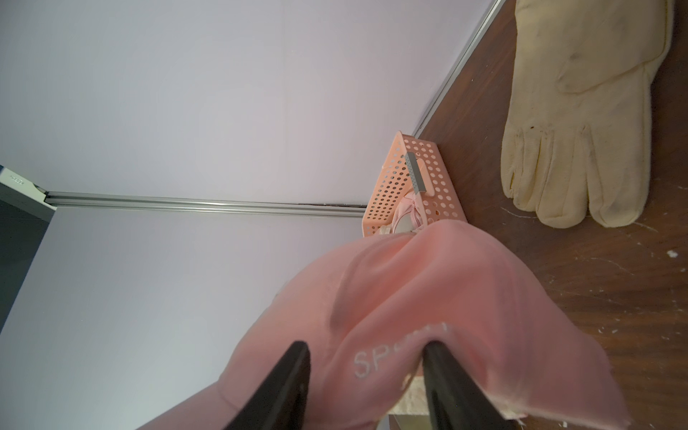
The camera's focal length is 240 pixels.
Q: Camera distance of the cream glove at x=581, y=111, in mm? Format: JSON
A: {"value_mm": 217}
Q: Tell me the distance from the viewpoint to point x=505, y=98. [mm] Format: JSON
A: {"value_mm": 309}
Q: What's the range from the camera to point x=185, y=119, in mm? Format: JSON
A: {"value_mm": 479}
